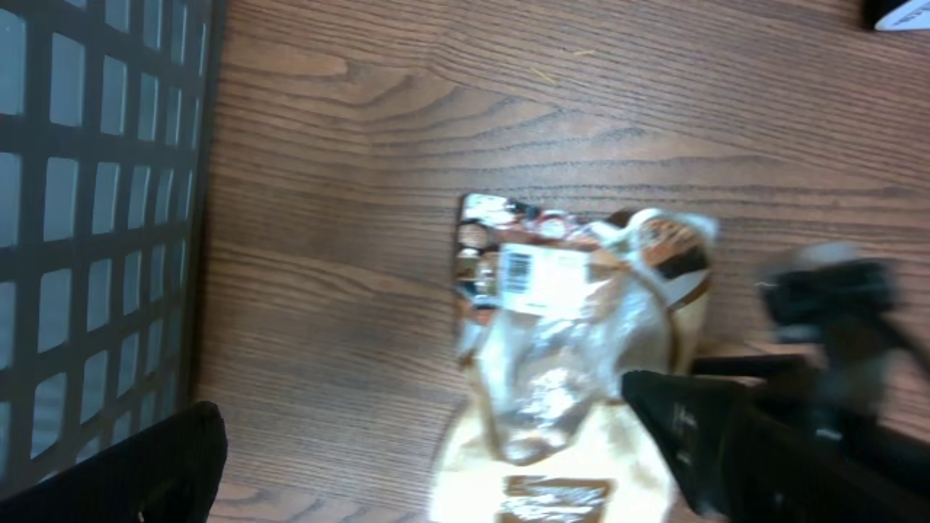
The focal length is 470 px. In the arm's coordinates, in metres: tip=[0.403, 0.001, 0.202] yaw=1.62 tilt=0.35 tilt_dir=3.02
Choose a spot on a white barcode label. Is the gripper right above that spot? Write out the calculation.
White barcode label: at (541, 270)
Where the gripper would land: (446, 279)
Gap right in the picture ≈ 0.058 m
Gap up in the picture ≈ 0.007 m
Picture right, in the arm's axes = (cos(yaw), sin(yaw)) = (cos(1.62), sin(1.62)) = (-0.049, 0.999)
Picture up, in the arm's axes = (-sin(yaw), cos(yaw)) = (-0.999, -0.049)
Move = gap right · picture right + gap up · picture up = 0.058 · (-0.049, 0.999) + 0.007 · (-0.999, -0.049) = (-0.010, 0.058) m
New position = tip + move = (0.403, 0.001) + (-0.010, 0.058) = (0.393, 0.059) m
Length of the move = √((-0.010)² + 0.058²) = 0.059 m
Lined up (within 0.02 m)? 0.059 ≥ 0.02, so no
